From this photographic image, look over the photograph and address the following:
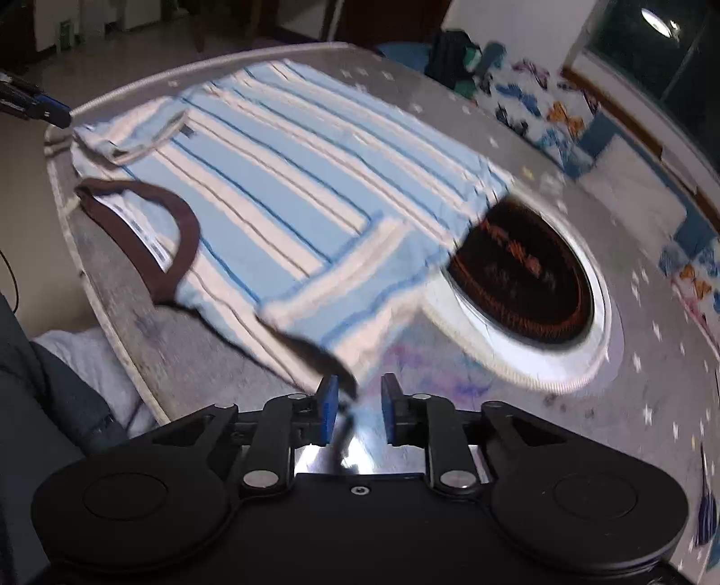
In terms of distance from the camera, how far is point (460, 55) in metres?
1.12

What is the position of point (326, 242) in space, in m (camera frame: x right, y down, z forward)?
(-0.028, -0.047, 0.270)

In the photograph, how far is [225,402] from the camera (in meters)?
0.19

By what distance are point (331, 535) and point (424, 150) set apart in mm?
429

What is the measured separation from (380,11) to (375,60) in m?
2.17

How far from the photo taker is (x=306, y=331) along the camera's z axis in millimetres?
219

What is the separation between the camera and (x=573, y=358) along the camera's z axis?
0.28 meters

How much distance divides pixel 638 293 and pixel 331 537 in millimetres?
562

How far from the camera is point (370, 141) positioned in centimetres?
37.4

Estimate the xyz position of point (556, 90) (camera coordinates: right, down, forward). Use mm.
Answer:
(1004, -1074, 1258)

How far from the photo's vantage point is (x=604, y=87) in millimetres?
1450

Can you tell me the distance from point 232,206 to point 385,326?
6.45 inches

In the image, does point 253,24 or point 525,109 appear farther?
point 253,24

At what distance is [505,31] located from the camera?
4.558 ft

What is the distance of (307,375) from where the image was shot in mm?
209

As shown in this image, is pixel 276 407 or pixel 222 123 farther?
pixel 222 123

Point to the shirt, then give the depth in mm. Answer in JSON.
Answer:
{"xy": [288, 180], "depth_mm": 301}

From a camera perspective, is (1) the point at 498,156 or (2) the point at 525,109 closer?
(1) the point at 498,156
